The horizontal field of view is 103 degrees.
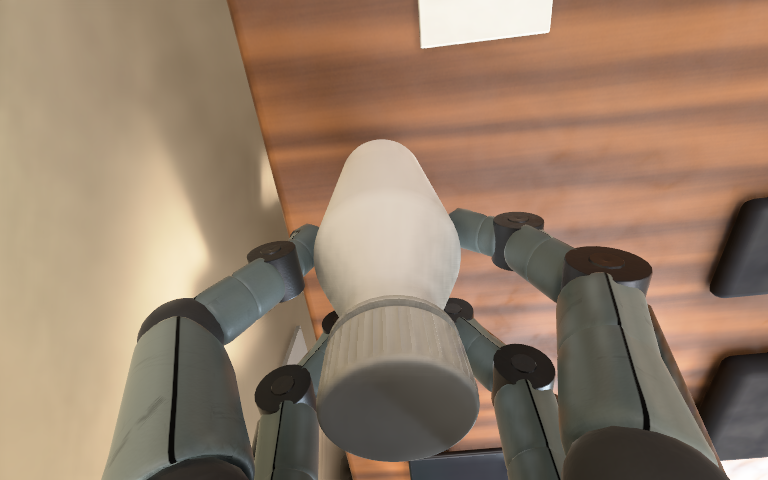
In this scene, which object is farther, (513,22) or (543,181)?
(543,181)

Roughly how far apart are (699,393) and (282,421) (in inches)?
20.47

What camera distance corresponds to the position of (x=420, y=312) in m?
0.063

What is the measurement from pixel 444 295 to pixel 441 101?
0.189 metres

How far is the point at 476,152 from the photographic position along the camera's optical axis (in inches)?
9.77

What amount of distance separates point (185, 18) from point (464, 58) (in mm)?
531

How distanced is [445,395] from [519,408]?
0.039 metres

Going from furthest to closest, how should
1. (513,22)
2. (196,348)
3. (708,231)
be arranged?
(708,231)
(513,22)
(196,348)

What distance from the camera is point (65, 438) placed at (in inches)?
10.50

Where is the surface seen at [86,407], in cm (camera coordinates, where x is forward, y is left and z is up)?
(28.7, 27.8, -15.7)

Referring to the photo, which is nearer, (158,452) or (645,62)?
(158,452)

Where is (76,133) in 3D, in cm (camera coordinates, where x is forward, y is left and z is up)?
(30.4, 30.6, 10.6)

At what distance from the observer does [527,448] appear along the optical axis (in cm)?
7.4

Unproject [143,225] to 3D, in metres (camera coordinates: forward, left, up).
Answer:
(0.374, 0.294, 0.018)

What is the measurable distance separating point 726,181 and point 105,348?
1.963 feet

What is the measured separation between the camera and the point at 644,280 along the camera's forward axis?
0.067 meters

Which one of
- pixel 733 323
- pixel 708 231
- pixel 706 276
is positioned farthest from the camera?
pixel 733 323

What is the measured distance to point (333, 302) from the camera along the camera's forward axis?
3.60 inches

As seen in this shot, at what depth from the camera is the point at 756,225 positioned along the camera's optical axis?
260 millimetres

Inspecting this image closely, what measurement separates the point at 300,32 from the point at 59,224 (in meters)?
0.280

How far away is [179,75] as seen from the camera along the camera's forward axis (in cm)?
47.3

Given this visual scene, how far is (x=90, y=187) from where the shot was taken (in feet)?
1.026

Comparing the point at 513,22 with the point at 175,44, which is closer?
the point at 513,22
